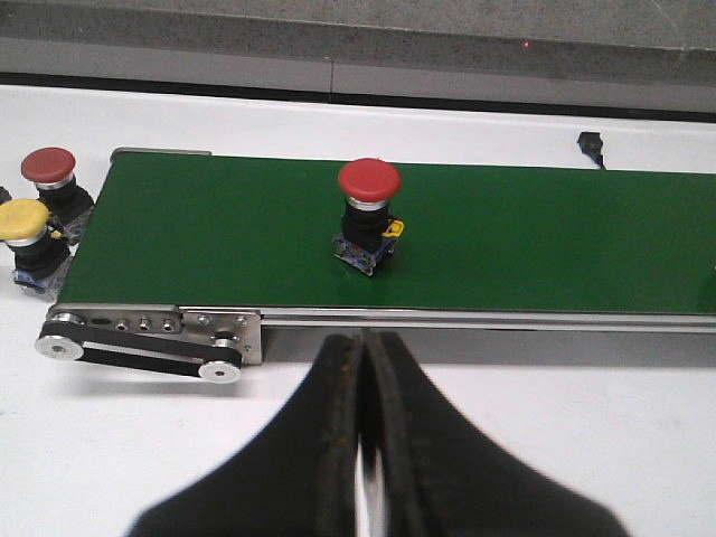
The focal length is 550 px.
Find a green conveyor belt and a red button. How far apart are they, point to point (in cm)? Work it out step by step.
Green conveyor belt: at (195, 229), depth: about 39.7 cm
Red button: at (369, 179), depth: about 33.6 cm
Difference in the image plane: about 12.8 cm
Depth difference = 39.7 - 33.6 = 6.1 cm
Total distance = sqrt(difference in the image plane^2 + depth difference^2) = sqrt(12.8^2 + 6.1^2) = 14.2 cm
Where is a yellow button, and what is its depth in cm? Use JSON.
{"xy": [24, 217], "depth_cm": 38.3}
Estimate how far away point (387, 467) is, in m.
0.077
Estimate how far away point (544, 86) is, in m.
0.630
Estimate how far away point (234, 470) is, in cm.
6.7
